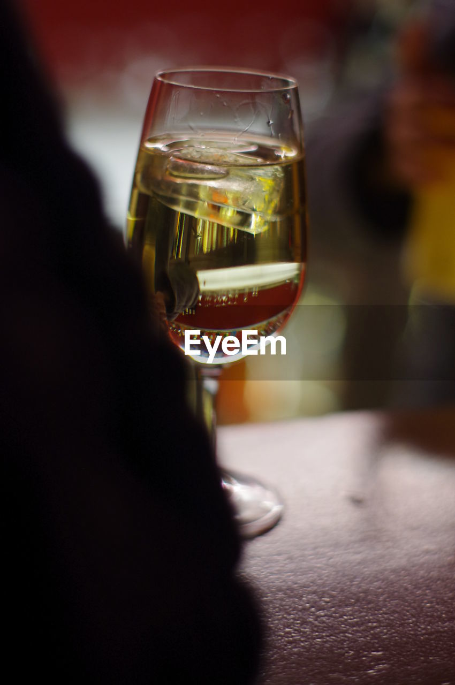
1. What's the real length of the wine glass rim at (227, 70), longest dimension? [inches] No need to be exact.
It comes to about 2 inches.
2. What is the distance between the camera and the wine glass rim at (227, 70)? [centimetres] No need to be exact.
That's 44 centimetres.
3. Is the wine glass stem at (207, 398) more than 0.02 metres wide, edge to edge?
no
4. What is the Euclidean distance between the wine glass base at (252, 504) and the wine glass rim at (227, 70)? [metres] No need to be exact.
Looks like 0.17 metres.
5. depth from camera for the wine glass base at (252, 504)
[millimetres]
Around 433 millimetres.
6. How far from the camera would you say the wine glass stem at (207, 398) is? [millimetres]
Its depth is about 440 millimetres.
